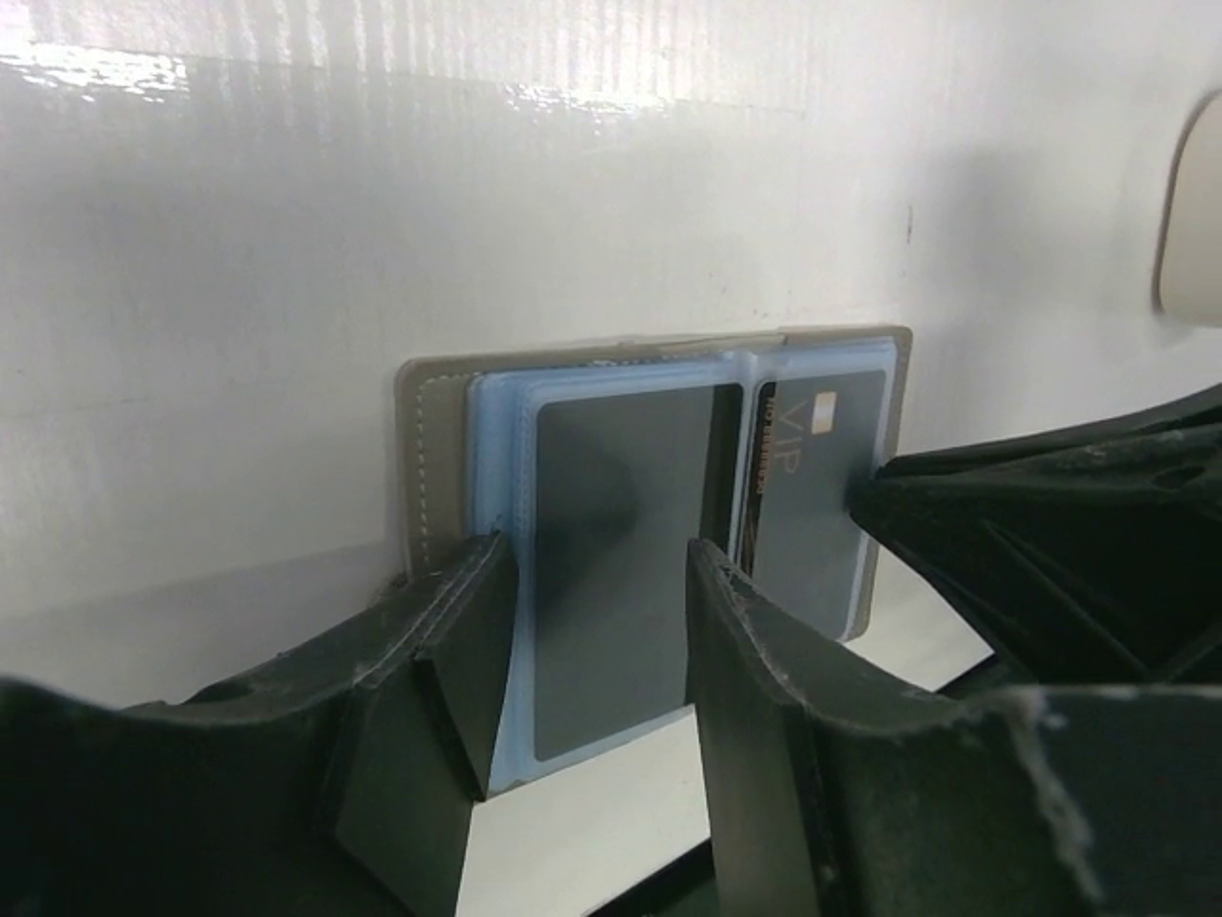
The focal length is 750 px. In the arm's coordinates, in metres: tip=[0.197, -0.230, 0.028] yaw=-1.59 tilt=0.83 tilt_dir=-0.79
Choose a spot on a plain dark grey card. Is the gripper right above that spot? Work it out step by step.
Plain dark grey card: pixel (611, 535)
Spot straight below the gripper: (574, 534)
Offset right in the picture ≈ 0.009 m
Offset up in the picture ≈ -0.004 m
Picture right, in the arm's axes = (cos(yaw), sin(yaw)) = (cos(-1.59), sin(-1.59)) = (-0.019, -1.000)
Picture up, in the arm's axes = (-sin(yaw), cos(yaw)) = (1.000, -0.019)
Move = offset right × picture right + offset up × picture up = 0.009 × (-0.019, -1.000) + (-0.004) × (1.000, -0.019) = (-0.004, -0.009) m
New position = tip + move = (0.197, -0.230) + (-0.004, -0.009) = (0.193, -0.239) m
Distance to move = √((-0.004)² + (-0.009)²) = 0.010 m
Lined up (within 0.02 m)? 0.010 < 0.02, so yes
